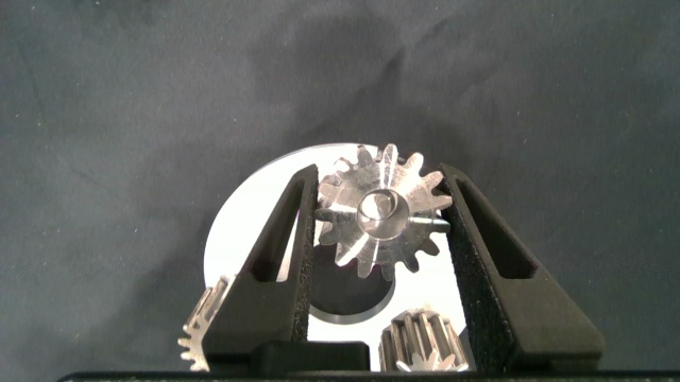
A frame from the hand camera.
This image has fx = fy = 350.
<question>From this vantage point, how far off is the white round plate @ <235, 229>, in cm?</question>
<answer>16.0</answer>
